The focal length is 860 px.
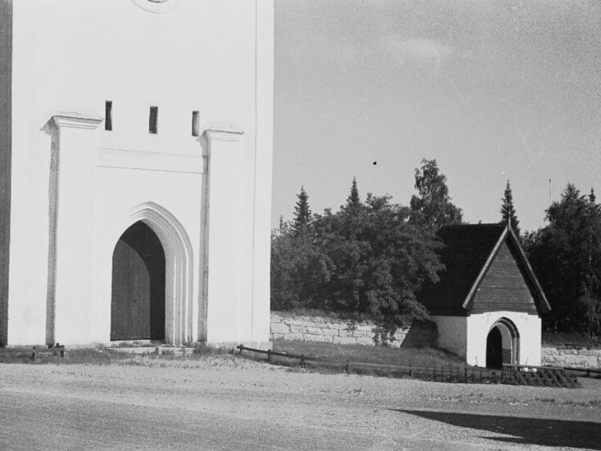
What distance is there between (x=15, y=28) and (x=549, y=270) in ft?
101

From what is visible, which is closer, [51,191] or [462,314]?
[51,191]

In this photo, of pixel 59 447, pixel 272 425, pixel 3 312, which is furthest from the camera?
pixel 3 312

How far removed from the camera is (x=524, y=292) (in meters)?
33.1

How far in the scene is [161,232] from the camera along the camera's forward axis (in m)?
21.6

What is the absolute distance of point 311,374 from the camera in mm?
18219

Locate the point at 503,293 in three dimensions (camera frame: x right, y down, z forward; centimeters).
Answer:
(769, 259, 3250)

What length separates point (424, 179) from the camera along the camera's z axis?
5975 cm

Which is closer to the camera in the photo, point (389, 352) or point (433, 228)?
point (389, 352)

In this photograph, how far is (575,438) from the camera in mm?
11740

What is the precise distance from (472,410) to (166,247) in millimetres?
10265

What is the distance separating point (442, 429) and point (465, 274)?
21290 millimetres

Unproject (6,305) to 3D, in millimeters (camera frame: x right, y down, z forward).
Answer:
(-6640, 1804, 19347)

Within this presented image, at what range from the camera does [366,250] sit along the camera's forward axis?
106 ft

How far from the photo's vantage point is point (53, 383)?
13736mm

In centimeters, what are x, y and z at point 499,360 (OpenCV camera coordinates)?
(778, 530, 3359)

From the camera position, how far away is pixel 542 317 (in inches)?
1632

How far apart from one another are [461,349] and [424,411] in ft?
59.3

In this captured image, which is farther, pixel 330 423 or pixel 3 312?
pixel 3 312

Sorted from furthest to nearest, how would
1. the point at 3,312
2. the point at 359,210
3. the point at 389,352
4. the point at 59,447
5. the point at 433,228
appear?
the point at 433,228
the point at 359,210
the point at 389,352
the point at 3,312
the point at 59,447

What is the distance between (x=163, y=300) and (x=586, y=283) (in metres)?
25.5

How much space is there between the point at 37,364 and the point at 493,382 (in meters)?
11.3

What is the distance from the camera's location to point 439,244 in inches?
1314
